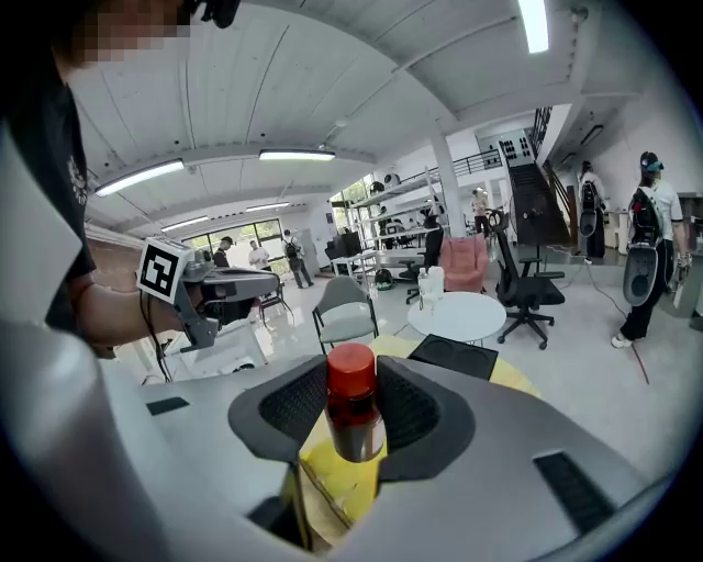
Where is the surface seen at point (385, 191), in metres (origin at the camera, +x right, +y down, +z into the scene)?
(0.610, -1.598, 2.899)

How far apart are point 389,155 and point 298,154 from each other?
2023 mm

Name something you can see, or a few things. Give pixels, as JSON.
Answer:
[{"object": "red cap", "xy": [352, 367]}]

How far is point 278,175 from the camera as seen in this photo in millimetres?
3183

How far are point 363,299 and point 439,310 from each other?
734mm

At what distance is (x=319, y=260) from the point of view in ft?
19.15

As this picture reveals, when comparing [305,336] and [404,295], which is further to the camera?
[404,295]

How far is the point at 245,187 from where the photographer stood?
125.96 inches

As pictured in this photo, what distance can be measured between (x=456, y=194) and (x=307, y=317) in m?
3.39

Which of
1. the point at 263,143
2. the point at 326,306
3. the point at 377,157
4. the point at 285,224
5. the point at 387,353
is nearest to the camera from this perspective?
the point at 387,353

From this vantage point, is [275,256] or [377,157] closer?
[377,157]

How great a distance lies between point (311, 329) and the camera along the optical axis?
8.324 feet

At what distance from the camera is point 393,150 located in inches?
114.57

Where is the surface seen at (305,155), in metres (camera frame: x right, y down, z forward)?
(-0.701, -1.819, 2.123)

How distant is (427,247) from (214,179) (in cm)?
389.5

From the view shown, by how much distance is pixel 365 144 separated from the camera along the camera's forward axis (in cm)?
271.5

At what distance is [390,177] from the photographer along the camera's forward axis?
291.5 centimetres

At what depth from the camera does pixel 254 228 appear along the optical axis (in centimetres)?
489.9
